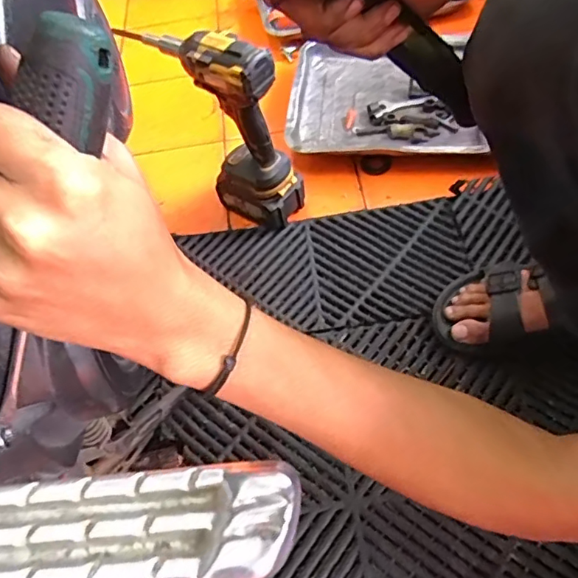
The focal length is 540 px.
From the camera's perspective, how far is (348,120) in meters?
0.854

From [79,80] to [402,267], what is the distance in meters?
0.561

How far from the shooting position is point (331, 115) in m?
0.867

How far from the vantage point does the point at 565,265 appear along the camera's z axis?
44.4 centimetres

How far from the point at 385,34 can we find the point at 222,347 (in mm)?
191

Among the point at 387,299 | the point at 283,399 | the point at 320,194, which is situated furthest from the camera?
the point at 320,194

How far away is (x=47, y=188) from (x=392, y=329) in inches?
20.56

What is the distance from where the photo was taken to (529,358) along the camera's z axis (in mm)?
623

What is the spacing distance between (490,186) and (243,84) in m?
0.370

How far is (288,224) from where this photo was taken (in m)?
0.759

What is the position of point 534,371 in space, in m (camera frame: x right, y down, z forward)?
(0.281, 0.094, 0.615)

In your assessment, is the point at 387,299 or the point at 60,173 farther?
the point at 387,299

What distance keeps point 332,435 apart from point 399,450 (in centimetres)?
3.8

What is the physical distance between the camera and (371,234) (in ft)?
2.435

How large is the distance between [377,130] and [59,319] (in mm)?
706

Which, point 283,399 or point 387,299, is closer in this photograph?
point 283,399

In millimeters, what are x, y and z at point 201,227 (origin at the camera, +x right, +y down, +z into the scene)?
(-126, -89, 778)

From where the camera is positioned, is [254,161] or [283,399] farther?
[254,161]

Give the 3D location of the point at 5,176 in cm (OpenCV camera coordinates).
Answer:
(-10.3, -4.1, 19.5)

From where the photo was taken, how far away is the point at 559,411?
0.586 meters

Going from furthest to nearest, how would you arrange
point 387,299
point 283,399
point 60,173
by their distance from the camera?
point 387,299
point 283,399
point 60,173

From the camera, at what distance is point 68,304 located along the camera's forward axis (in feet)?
0.694

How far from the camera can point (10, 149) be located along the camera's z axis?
0.622 ft
